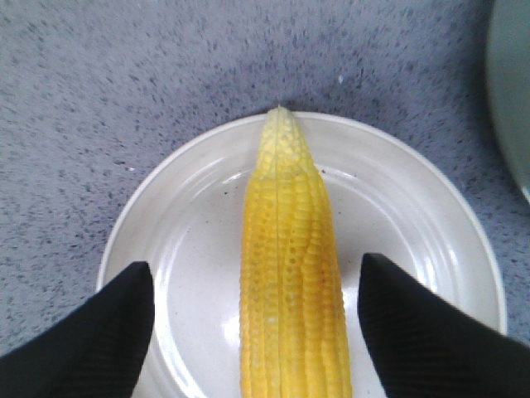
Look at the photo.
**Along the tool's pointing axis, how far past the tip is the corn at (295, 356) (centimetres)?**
3.6

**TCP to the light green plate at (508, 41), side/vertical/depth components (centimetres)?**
right: 11.3; up: 6.3; forward: 8.8

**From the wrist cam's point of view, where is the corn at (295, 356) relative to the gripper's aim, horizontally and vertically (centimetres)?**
right: 1.8; down: 6.4

